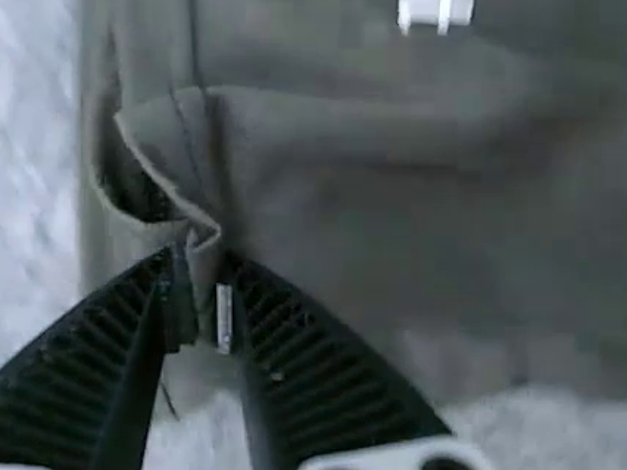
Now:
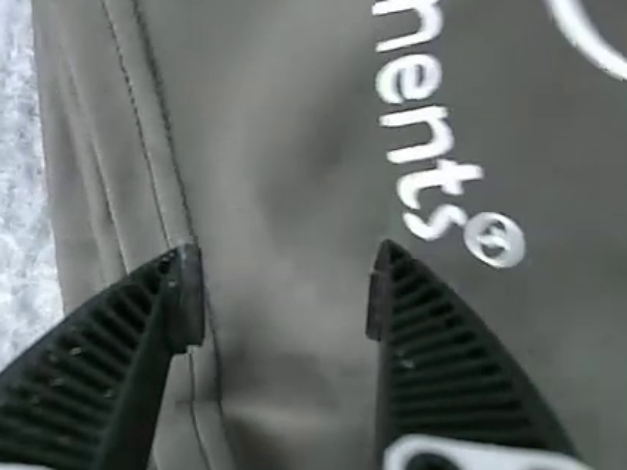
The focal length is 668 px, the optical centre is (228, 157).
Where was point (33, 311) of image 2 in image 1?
[52, 240]
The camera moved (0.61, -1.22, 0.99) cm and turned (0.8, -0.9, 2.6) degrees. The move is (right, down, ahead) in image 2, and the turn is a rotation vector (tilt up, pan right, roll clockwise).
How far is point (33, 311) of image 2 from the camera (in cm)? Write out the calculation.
Same point in image 1: (52, 240)
Lens distortion: small
Corrected for the turn = (52, 240) rotated by (-0.8, 0.9, -2.6) degrees = (67, 257)
Disparity in y = 257 - 311 = -54 px
Pixels from centre = 257 - 157 = 100 px
Depth = (focal length × move down - pixels from centre × move ahead) / disparity = (668 × (-1.22) - 100 × 0.99) / (-54) = (-814.96 - 99) / (-54) = -913.96 / (-54) = 16.9 cm
